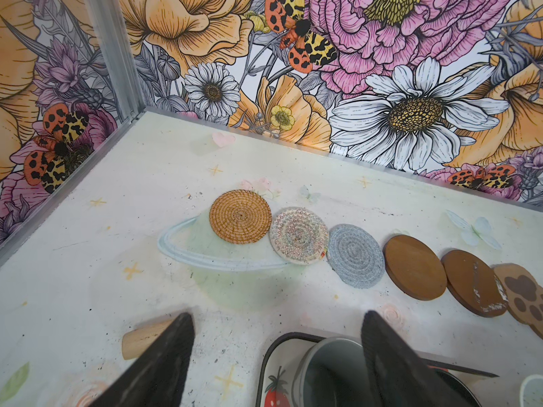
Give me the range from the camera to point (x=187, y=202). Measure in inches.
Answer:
Roughly 16.1 inches.
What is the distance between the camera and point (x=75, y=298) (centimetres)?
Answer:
Roughly 29.9 centimetres.
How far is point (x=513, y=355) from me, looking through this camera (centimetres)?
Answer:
Roughly 34.1 centimetres.
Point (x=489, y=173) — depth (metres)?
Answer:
Roughly 0.556 metres.
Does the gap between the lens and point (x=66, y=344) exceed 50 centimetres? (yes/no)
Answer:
No.
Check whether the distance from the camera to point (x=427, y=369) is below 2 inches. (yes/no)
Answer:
No.
